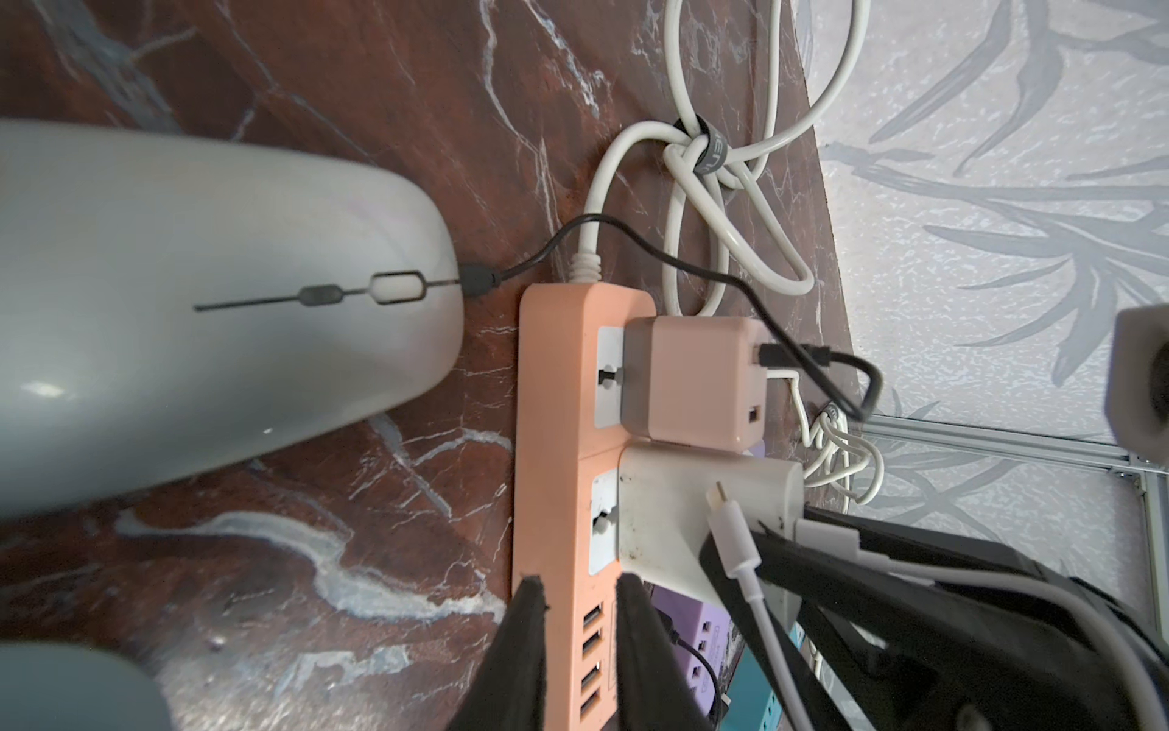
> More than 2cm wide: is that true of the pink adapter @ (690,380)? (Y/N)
Y
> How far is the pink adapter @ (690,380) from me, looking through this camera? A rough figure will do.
13cm
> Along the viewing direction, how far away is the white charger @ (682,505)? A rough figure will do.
14cm
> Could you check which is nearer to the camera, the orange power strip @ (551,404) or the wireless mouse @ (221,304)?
the wireless mouse
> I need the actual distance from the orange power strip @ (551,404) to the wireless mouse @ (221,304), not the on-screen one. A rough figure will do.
9cm
